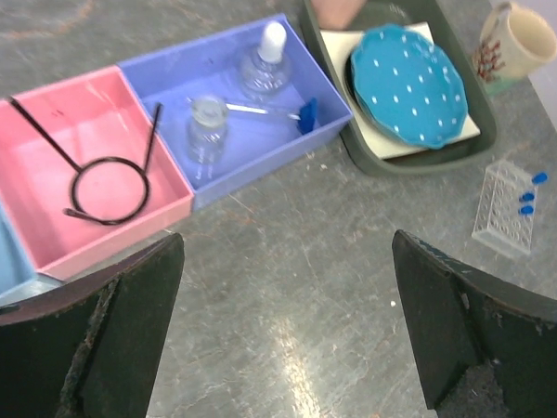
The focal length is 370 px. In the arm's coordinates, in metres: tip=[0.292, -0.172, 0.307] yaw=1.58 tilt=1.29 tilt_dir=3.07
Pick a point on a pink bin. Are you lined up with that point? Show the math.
Pink bin: pixel (89, 111)
Going straight down, the gripper lands at: (217, 310)
Error right in the picture ≈ -0.166 m
Error up in the picture ≈ 0.213 m
Picture right, in the arm's axes = (cos(yaw), sin(yaw)) = (cos(1.58), sin(1.58)) = (-0.009, 1.000)
Picture up, in the arm's axes = (-sin(yaw), cos(yaw)) = (-1.000, -0.009)
Move = error right · picture right + error up · picture up = -0.166 · (-0.009, 1.000) + 0.213 · (-1.000, -0.009) = (-0.212, -0.168) m
Goal = tip + move = (0.292, -0.172) + (-0.212, -0.168) = (0.080, -0.340) m
Distance to move = √((-0.212)² + (-0.168)²) = 0.270 m
Lined up (within 0.02 m)? 0.270 ≥ 0.02, so no
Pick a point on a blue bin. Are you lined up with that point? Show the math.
Blue bin: pixel (192, 69)
Going straight down, the gripper lands at: (217, 310)
Error right in the picture ≈ -0.058 m
Error up in the picture ≈ 0.292 m
Picture right, in the arm's axes = (cos(yaw), sin(yaw)) = (cos(1.58), sin(1.58)) = (-0.009, 1.000)
Picture up, in the arm's axes = (-sin(yaw), cos(yaw)) = (-1.000, -0.009)
Move = error right · picture right + error up · picture up = -0.058 · (-0.009, 1.000) + 0.292 · (-1.000, -0.009) = (-0.291, -0.061) m
Goal = tip + move = (0.292, -0.172) + (-0.291, -0.061) = (0.001, -0.233) m
Distance to move = √((-0.291)² + (-0.061)²) = 0.297 m
Lined up (within 0.02 m)? 0.297 ≥ 0.02, so no
